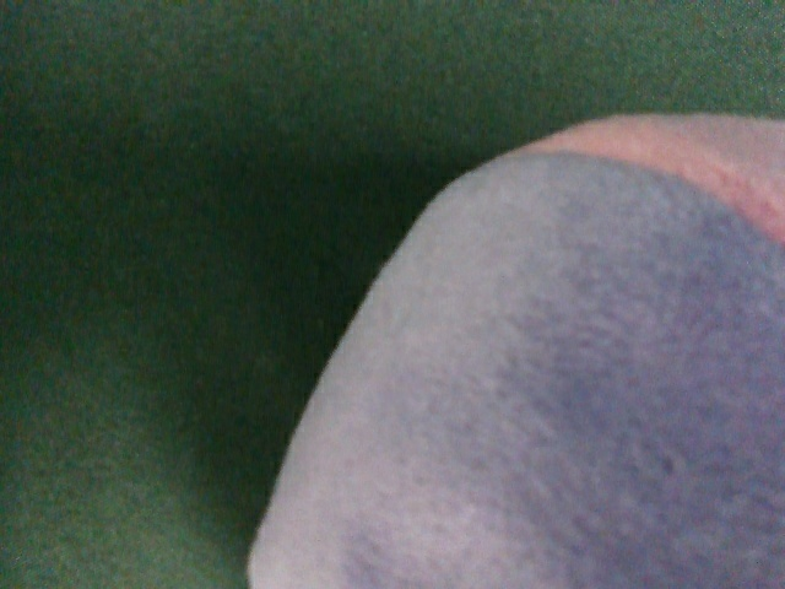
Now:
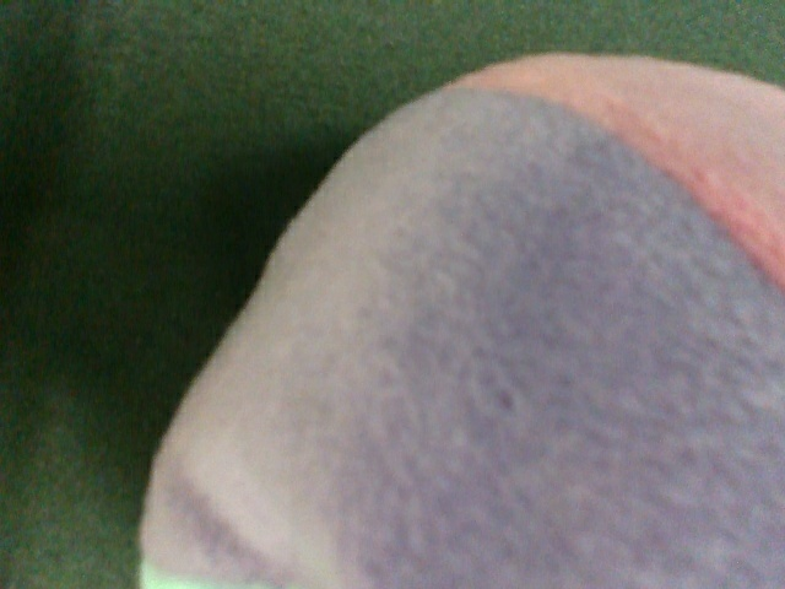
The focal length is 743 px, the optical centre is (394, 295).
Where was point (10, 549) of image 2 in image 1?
out of view
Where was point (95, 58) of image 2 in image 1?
out of view
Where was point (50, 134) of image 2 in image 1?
out of view
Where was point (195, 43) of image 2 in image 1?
out of view
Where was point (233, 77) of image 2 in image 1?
out of view
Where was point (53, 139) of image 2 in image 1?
out of view
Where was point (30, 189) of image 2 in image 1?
out of view
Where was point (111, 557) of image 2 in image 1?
out of view
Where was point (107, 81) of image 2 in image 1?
out of view
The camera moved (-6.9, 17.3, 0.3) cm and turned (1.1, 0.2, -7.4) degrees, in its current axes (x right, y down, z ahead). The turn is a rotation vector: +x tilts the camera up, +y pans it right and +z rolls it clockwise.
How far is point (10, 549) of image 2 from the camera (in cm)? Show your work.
Match in image 1: out of view, so can't triangulate
Depth by eye ≈ 15.2 cm
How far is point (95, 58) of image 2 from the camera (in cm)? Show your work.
Match in image 1: out of view, so can't triangulate
Depth by eye ≈ 15.2 cm
